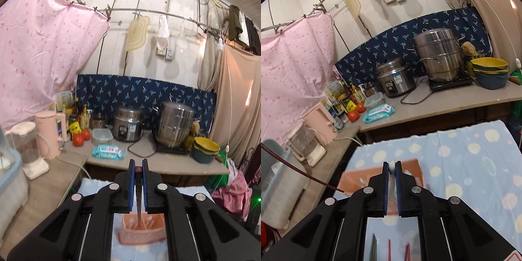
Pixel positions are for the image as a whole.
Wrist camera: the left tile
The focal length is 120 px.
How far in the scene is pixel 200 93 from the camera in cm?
105.8

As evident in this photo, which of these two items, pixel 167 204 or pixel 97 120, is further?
pixel 97 120

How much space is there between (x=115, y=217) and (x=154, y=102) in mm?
999

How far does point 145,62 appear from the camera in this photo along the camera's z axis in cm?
110.5

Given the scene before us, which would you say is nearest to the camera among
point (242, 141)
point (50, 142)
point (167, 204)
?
point (167, 204)

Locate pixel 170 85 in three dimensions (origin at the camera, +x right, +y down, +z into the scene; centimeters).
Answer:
(36.9, -42.6, 106.0)

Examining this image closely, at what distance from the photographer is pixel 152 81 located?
1061 millimetres

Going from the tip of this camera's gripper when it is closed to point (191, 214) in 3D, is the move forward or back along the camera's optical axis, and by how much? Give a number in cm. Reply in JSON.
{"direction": "back", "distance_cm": 7.4}

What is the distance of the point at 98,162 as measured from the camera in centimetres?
68.6

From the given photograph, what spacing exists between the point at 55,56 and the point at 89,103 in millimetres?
604

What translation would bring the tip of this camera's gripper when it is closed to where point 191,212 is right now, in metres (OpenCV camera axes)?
(0.028, 0.016, -0.073)

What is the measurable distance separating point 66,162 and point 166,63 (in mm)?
1225

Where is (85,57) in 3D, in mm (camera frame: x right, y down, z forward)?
(-446, -708, 995)

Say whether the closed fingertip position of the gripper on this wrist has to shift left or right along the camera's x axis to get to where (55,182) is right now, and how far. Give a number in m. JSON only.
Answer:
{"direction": "left", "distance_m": 0.344}

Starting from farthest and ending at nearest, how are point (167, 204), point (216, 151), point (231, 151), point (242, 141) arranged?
point (231, 151)
point (242, 141)
point (216, 151)
point (167, 204)

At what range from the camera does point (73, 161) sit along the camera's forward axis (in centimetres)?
61.2

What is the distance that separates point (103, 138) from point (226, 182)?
1.128 m

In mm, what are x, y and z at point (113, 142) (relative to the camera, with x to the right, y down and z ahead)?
(-129, 94, 939)

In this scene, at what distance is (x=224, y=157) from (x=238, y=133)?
34.1 cm

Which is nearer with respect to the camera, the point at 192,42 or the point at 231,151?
the point at 192,42

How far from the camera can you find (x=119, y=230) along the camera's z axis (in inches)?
12.27

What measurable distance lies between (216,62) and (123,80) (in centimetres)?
98.4

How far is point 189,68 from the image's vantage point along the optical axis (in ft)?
3.605

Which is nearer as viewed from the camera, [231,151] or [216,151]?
[216,151]

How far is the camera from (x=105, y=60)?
110.8cm

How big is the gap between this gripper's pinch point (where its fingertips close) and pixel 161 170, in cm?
62.8

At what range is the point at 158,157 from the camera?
0.830m
